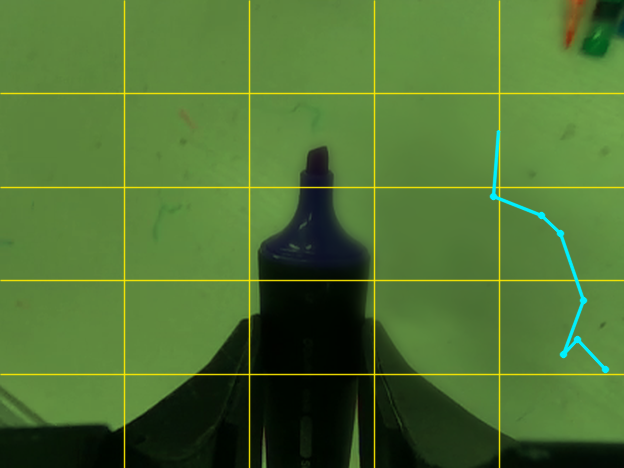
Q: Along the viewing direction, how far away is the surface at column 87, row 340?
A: 30.3 centimeters
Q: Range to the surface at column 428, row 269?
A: 23.6 centimeters
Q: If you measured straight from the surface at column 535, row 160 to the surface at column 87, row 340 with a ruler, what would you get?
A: 24.3 centimeters
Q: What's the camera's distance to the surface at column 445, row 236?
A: 23.2 centimeters
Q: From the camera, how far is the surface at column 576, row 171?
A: 21.2 centimeters
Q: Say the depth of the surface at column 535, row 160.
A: 21.6 centimeters
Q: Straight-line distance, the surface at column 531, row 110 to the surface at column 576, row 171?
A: 2.9 centimeters
